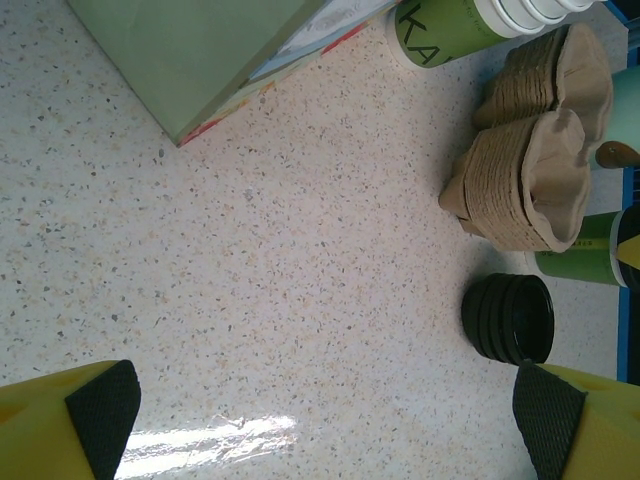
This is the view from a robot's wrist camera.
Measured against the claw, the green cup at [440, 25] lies right.
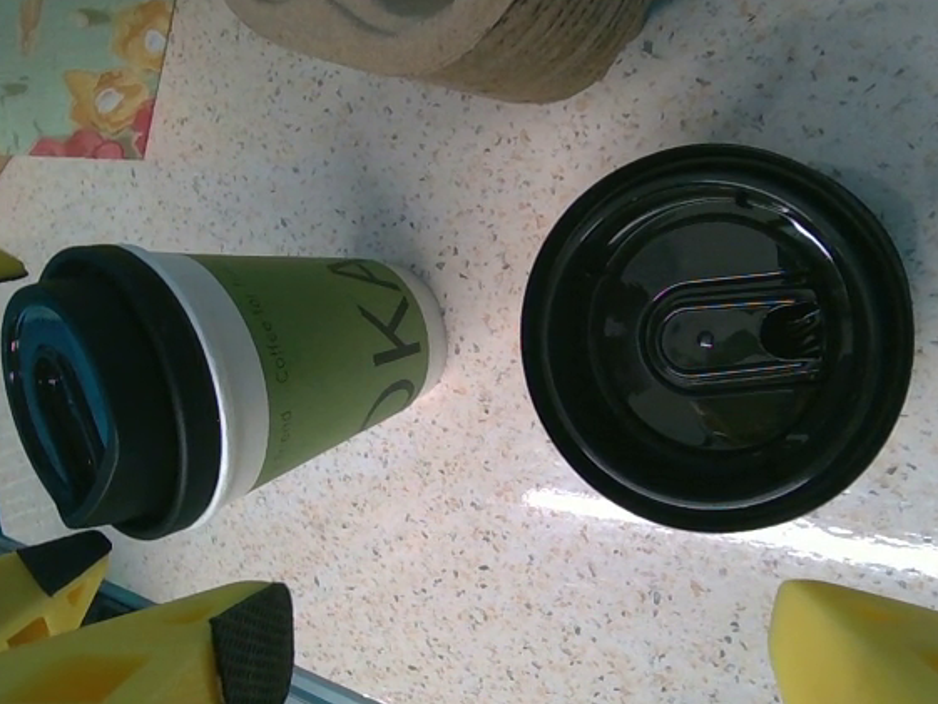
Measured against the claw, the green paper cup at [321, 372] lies left.
